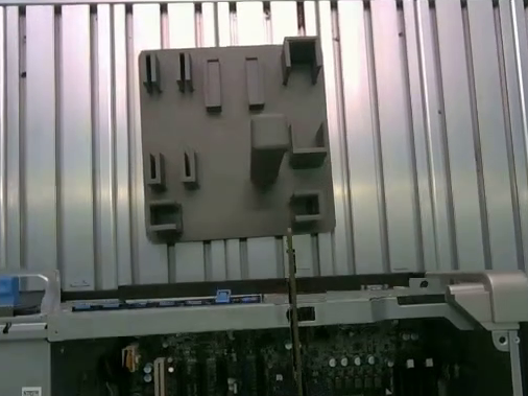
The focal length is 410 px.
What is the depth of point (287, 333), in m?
0.430
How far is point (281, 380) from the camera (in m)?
0.425
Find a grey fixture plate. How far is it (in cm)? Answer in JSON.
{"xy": [215, 186], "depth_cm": 45.3}
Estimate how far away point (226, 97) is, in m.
0.460
